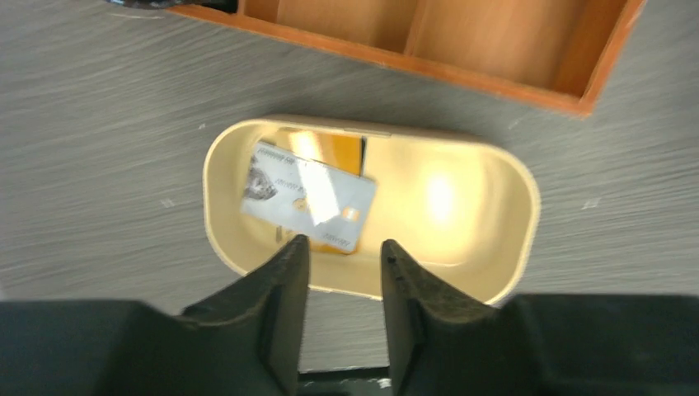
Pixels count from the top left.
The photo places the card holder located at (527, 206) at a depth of 19.7 centimetres.
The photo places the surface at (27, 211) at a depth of 28.4 centimetres.
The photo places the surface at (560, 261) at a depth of 24.6 centimetres.
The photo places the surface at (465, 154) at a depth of 22.8 centimetres.
